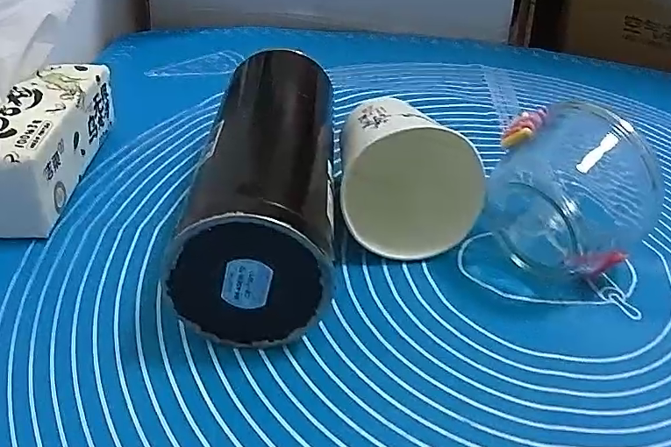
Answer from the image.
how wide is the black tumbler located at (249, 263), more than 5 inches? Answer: no
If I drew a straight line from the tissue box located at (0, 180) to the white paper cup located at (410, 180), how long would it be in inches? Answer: The white paper cup located at (410, 180) lies at a distance from the tissue box located at (0, 180) of about 8.1 inches.
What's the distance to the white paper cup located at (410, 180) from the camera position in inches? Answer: The distance from the camera to the white paper cup located at (410, 180) comes out to 11.7 inches.
